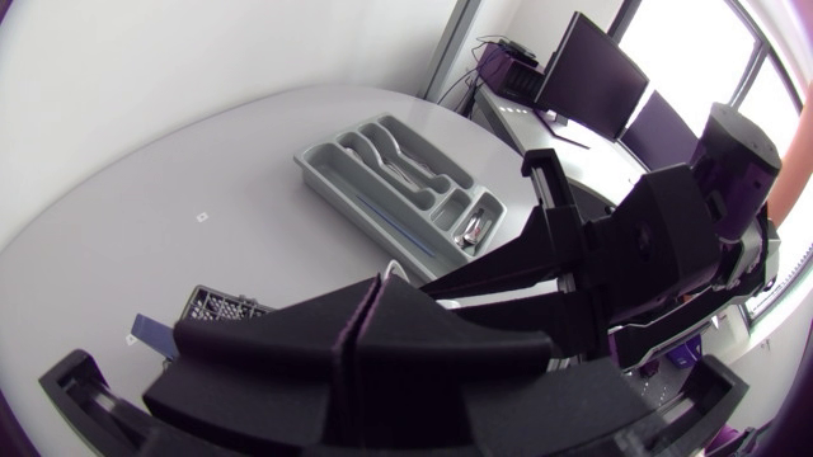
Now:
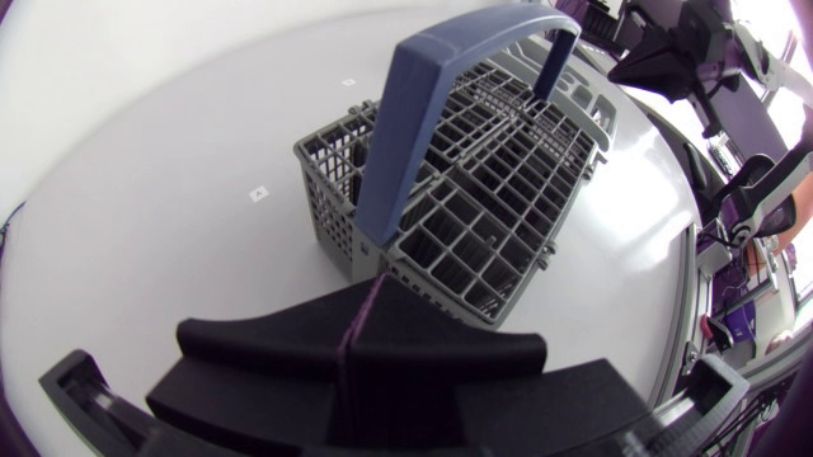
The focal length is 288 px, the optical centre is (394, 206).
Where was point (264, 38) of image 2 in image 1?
[150, 141]
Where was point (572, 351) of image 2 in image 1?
out of view
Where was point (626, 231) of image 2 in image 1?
hidden
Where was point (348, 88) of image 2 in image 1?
[200, 225]
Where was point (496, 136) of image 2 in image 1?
hidden
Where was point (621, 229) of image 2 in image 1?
hidden
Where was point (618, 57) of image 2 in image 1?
[542, 115]
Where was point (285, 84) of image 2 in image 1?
[152, 216]
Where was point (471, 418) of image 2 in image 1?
on the gripper
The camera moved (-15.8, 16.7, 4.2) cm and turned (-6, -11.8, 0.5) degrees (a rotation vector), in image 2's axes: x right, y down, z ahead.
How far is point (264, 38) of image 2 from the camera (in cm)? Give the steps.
Match in image 1: (150, 141)
Lens distortion: too large to triangulate
Estimated depth ≈ 49.1 cm
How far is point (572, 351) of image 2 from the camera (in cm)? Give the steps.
Match in image 1: out of view, so can't triangulate
Estimated depth ≈ 22.3 cm
